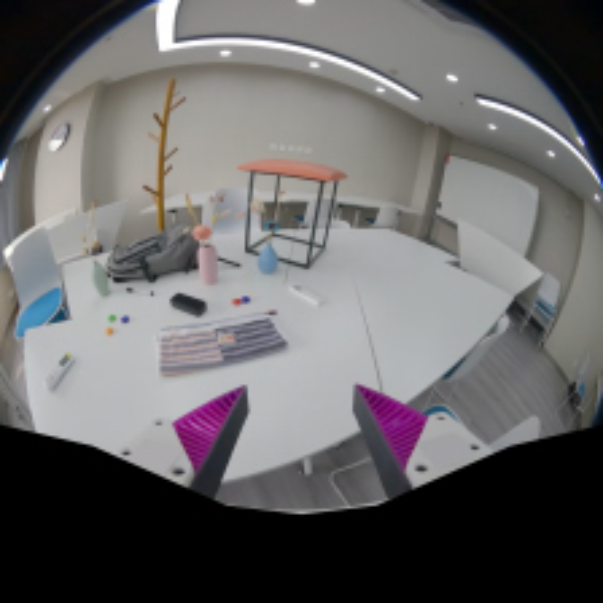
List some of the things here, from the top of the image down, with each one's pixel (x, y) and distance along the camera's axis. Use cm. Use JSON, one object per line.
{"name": "blue white chair", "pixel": [232, 203], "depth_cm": 176.0}
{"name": "blue white chair", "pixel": [386, 216], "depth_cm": 328.6}
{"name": "gray backpack", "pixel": [173, 249], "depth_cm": 86.0}
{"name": "pink vase", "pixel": [205, 254], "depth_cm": 80.3}
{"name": "blue vase", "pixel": [267, 259], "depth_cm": 96.1}
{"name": "white remote control", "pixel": [300, 292], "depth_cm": 88.2}
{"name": "black case", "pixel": [184, 302], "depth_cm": 70.2}
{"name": "striped cloth", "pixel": [200, 345], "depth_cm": 59.3}
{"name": "blue white chair", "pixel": [477, 353], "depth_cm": 85.3}

